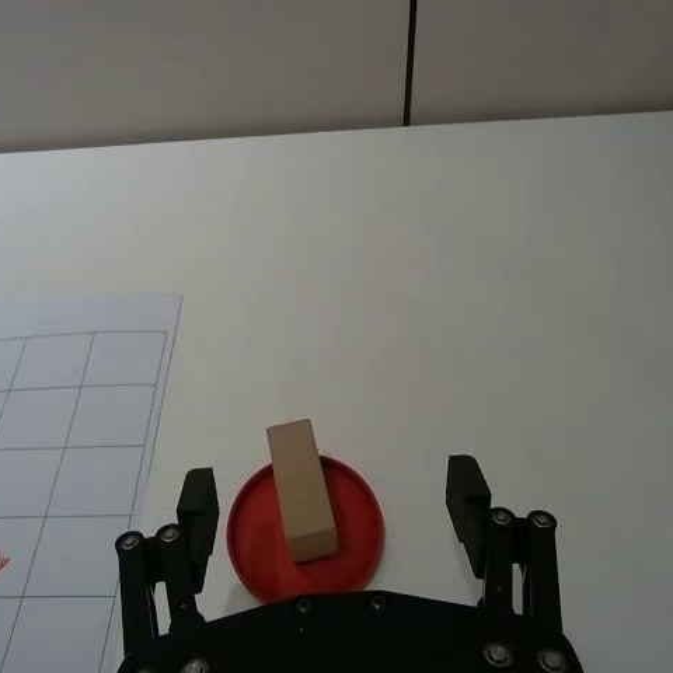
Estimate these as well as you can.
**Question:** Teleop here, how wide is the stamp near <300, 490> so I can set the jaws? No need to be exact.
**Answer:** 19 millimetres.

**Question:** What would a ruler say the stamp near <300, 490> is, lengthwise?
A) 57 millimetres
B) 27 millimetres
C) 13 millimetres
D) 6 millimetres
**Answer:** A

**Question:** So how far away from us is the stamp near <300, 490> in this picture?
A) 451 millimetres
B) 957 millimetres
C) 212 millimetres
**Answer:** C

